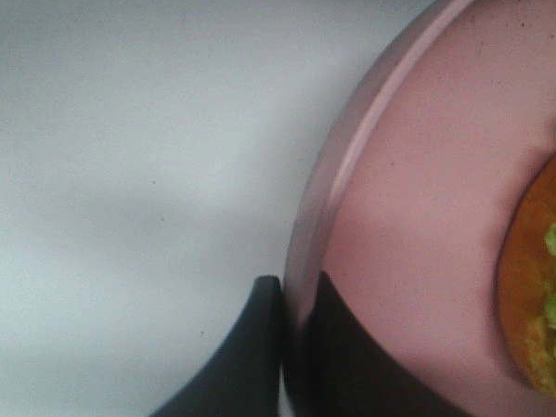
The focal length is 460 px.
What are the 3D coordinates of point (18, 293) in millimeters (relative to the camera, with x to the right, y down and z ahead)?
(-102, 33, 187)

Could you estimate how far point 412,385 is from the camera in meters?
0.072

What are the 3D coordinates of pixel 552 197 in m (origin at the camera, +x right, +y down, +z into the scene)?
(0.079, -0.003, 0.135)

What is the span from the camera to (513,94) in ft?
0.431

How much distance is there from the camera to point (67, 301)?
0.194 m

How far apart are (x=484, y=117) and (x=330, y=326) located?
7.9cm

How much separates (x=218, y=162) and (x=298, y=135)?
0.129ft

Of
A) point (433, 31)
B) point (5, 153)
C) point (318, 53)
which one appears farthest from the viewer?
point (318, 53)

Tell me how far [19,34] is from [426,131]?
147 mm

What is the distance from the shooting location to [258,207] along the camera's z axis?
0.703 feet

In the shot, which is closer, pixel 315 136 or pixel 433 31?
pixel 433 31

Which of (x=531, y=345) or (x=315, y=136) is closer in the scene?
(x=531, y=345)

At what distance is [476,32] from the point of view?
120 millimetres

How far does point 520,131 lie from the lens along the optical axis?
136mm

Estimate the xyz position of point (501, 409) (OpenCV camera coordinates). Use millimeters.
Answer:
(70, 62, 148)

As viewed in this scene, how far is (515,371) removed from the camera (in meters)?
0.147

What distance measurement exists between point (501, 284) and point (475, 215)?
0.023 meters

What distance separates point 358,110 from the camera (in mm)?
98

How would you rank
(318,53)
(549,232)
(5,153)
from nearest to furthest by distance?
(549,232), (5,153), (318,53)

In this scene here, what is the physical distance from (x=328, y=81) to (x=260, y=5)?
0.045 metres

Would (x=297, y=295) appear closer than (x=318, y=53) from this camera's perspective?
Yes

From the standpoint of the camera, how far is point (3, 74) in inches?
6.70
